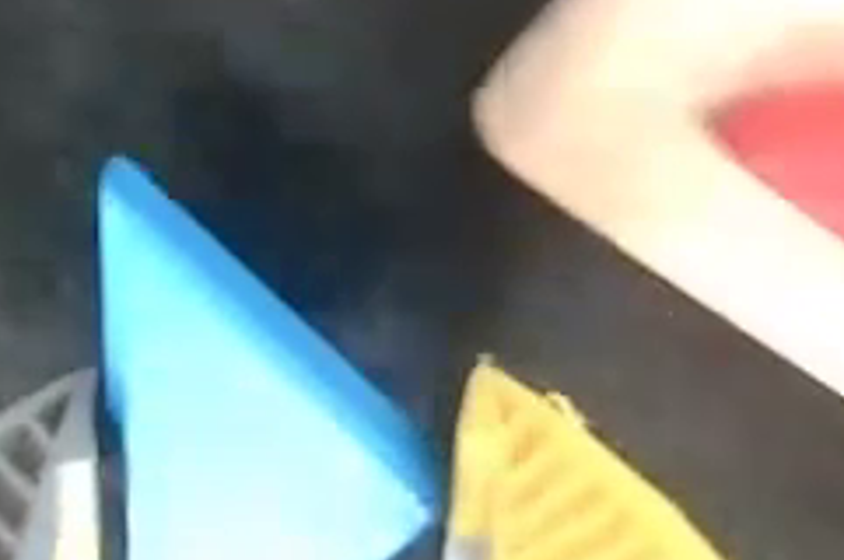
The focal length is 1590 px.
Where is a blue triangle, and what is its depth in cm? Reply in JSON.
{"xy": [222, 488], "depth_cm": 11.6}
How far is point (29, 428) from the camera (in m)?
0.114
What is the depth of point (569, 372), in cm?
13.2
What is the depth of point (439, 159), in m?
0.121
